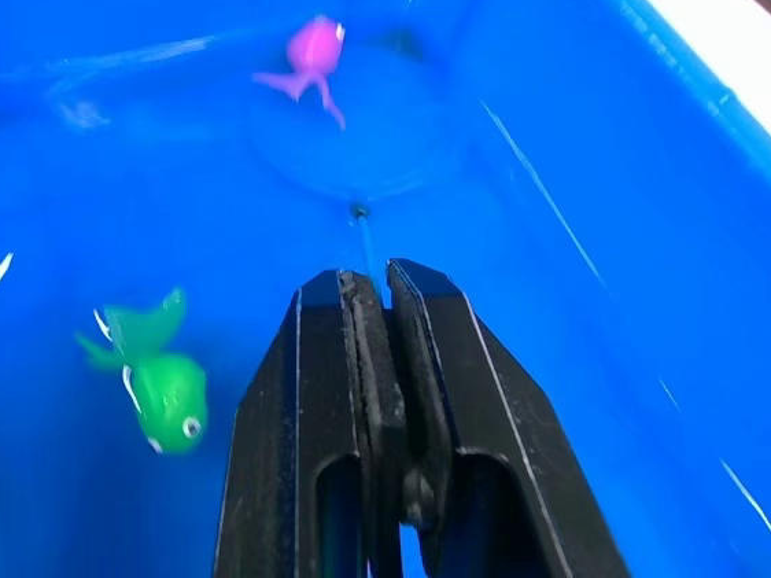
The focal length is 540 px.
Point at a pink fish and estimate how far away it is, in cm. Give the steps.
Location: (312, 55)
Endpoints: (304, 93), (341, 25)
Apparent size = √((341 - 304)² + (93 - 25)²) = 77 px
Real size ≈ 2.5 cm
Distance = focal length · real size / apparent size = 540 · 2.5 / 77 = 17.5 cm
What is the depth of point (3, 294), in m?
0.14
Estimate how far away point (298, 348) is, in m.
0.07
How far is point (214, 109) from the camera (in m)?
0.18
